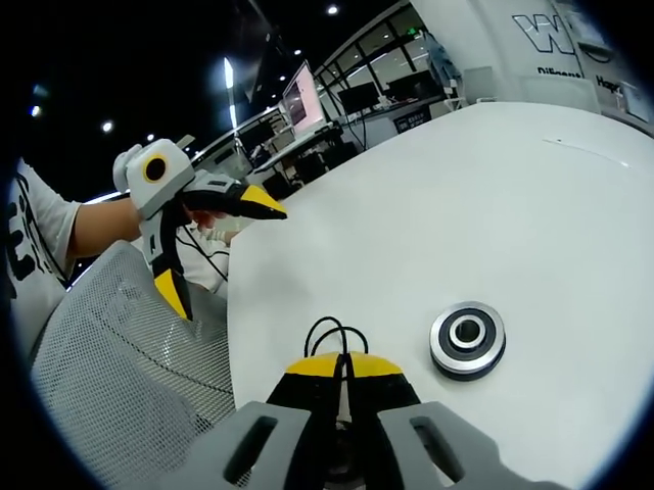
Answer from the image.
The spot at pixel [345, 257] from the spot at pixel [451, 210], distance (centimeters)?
12.2 cm.
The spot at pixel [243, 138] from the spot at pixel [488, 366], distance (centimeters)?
370.9 cm.
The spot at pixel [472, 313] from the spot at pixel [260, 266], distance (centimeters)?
27.6 cm.
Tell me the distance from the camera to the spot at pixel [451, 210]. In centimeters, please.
20.1 cm.
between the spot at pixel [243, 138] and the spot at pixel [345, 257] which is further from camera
The spot at pixel [243, 138].
